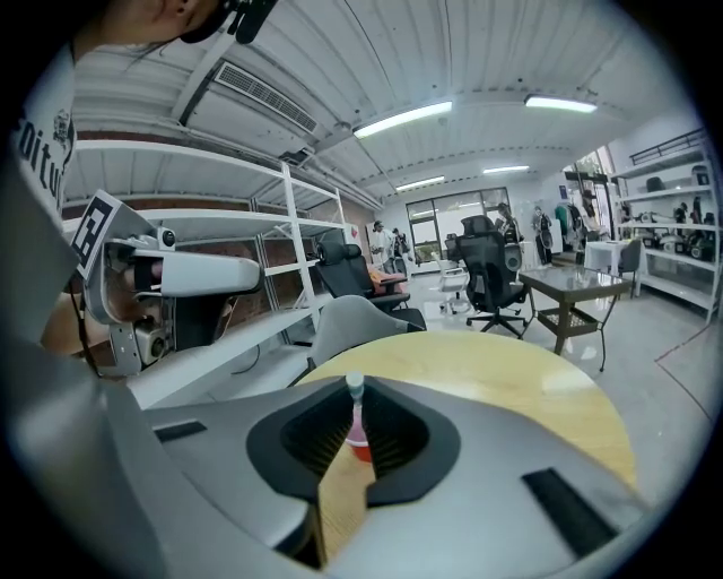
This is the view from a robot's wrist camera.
| the surface at column 294, row 372-the surface at column 437, row 218 closer to camera | surface at column 294, row 372 |
| the surface at column 221, row 371 z-depth (feet) | 3.7 |
| closest between the surface at column 519, row 286 and the surface at column 432, row 233 | surface at column 519, row 286 |
| the surface at column 460, row 309 distance from lens (feet) | 7.1 |
| the surface at column 221, row 371 to the surface at column 294, row 372 straight line (feet) | 2.3 |
| the surface at column 392, row 174 depth value (feet) | 10.9 |
| distance between the surface at column 519, row 286 and the surface at column 432, row 233 (feet) | 12.5 |
